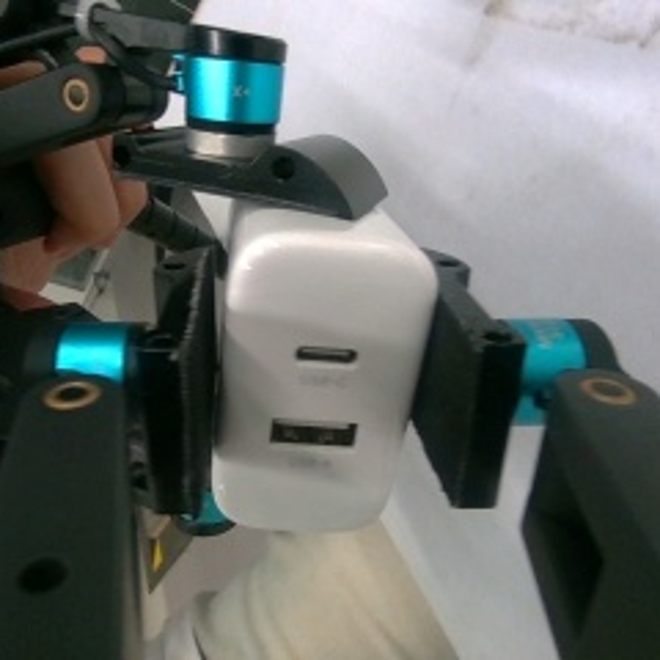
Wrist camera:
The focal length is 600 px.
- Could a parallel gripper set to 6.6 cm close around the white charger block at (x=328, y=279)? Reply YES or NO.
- YES.
